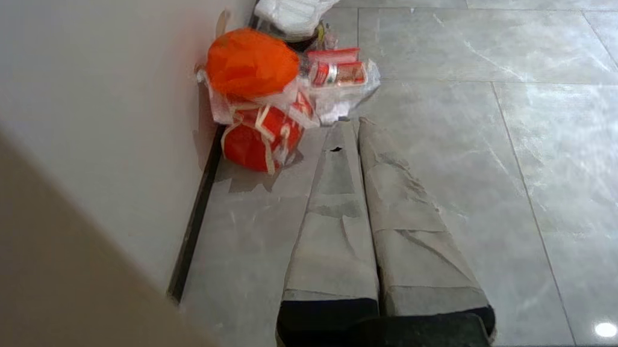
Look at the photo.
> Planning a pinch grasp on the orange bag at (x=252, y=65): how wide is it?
19.0 centimetres
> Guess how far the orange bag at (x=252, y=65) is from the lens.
77.6 centimetres
